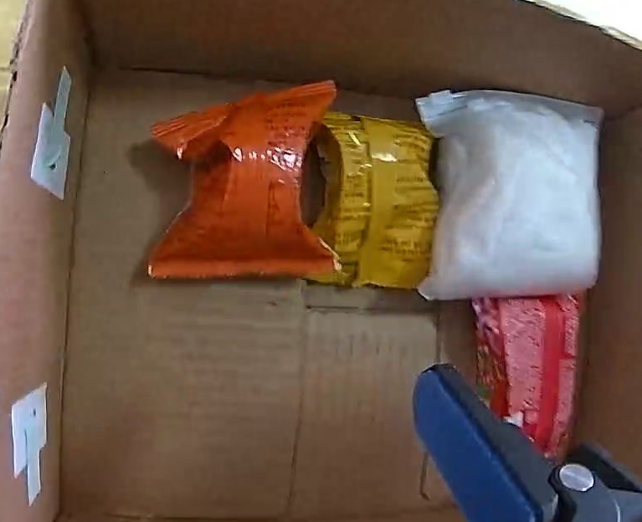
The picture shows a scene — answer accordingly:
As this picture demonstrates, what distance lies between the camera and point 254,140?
198 mm

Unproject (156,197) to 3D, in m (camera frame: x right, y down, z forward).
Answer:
(-0.077, -0.030, 0.234)

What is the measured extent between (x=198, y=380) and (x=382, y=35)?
0.179 metres

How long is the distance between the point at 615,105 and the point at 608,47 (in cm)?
7.0

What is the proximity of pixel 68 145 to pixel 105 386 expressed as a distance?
0.114m

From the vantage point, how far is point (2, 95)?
0.219m

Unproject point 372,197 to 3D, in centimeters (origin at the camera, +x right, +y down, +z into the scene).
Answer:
(2.4, -2.9, 23.3)

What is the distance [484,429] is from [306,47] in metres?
0.183

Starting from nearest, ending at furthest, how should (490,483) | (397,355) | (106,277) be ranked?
(490,483) → (106,277) → (397,355)

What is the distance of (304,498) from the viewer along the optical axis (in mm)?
249

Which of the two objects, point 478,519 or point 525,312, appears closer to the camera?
point 478,519

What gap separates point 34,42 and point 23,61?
1.0 centimetres

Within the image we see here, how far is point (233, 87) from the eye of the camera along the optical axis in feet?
0.802

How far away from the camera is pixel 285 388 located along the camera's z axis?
249 millimetres

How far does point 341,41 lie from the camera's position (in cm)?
21.3

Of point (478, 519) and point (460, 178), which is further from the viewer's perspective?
point (460, 178)

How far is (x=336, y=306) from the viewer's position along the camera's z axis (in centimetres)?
26.1

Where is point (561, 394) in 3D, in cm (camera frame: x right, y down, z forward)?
(13.7, 7.4, 25.8)

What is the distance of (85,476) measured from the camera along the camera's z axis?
0.218 metres

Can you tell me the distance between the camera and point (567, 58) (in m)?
0.218

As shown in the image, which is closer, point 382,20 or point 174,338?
point 382,20

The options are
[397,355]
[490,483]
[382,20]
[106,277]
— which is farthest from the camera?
[397,355]

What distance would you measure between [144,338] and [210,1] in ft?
0.506
